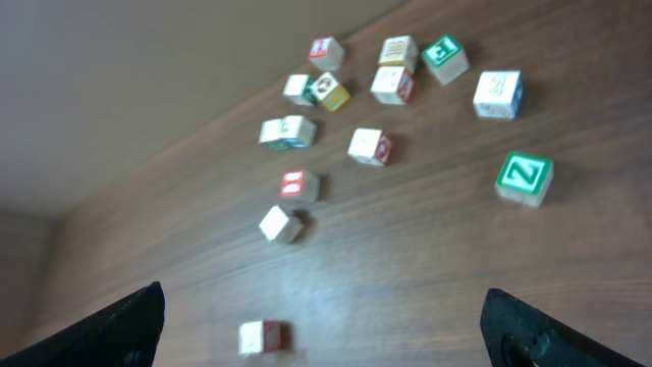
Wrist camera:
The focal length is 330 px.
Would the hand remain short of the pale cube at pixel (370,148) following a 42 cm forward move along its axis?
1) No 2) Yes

1

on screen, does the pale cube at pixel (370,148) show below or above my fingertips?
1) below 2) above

2

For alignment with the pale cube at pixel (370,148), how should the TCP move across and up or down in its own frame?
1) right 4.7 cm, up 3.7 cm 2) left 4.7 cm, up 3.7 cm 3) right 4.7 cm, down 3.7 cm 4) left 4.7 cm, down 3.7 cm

3

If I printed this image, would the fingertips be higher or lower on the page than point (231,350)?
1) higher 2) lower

1

